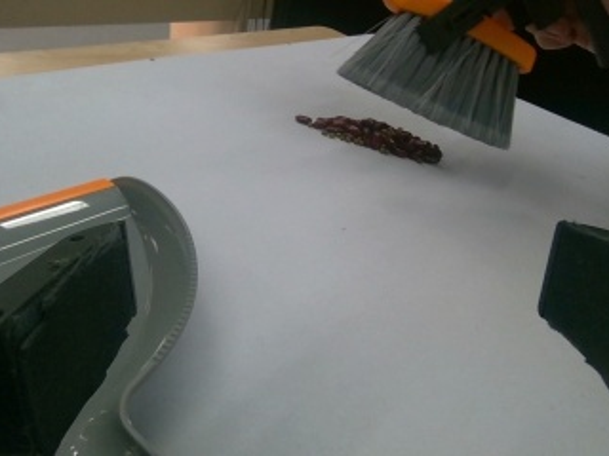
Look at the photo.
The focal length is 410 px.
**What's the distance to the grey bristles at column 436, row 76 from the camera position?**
30.1cm

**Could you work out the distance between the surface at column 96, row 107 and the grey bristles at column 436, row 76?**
26.2cm

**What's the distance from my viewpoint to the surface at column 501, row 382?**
20.2cm

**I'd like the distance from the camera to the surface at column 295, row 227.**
26.0cm

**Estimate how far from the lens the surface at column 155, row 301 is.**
18.8cm

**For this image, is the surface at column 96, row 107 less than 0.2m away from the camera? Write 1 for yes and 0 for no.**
0

